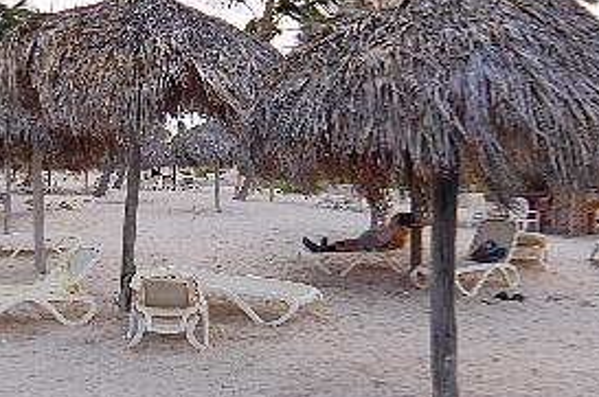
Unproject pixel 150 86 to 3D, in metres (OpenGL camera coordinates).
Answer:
(-1.38, 1.03, -6.42)

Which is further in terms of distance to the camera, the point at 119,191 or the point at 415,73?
the point at 119,191

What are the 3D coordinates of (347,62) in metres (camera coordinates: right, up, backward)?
(0.26, 0.78, -4.25)

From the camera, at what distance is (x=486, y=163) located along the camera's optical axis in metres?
3.93

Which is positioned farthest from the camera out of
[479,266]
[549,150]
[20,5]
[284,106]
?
[20,5]

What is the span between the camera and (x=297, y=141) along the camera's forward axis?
14.6 ft

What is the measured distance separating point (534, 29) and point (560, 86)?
420mm

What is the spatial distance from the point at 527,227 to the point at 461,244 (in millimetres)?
1734

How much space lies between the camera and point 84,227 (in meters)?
17.0

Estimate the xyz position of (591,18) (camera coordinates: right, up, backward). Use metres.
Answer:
(1.65, 1.04, -4.54)

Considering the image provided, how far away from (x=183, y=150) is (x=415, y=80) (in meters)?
20.9

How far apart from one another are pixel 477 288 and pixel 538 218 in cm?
929

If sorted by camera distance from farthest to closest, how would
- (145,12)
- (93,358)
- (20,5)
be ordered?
(20,5), (145,12), (93,358)

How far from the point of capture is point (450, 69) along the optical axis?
396 centimetres

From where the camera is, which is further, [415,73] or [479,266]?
[479,266]

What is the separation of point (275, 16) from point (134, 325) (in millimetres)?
17225

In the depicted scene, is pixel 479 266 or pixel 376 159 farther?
pixel 479 266

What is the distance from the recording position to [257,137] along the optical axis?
500 centimetres

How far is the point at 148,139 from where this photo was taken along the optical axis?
7440 millimetres

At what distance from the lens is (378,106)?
405 centimetres

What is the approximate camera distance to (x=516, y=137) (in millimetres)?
4053

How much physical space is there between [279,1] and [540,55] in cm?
1878

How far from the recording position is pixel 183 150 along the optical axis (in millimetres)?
24302
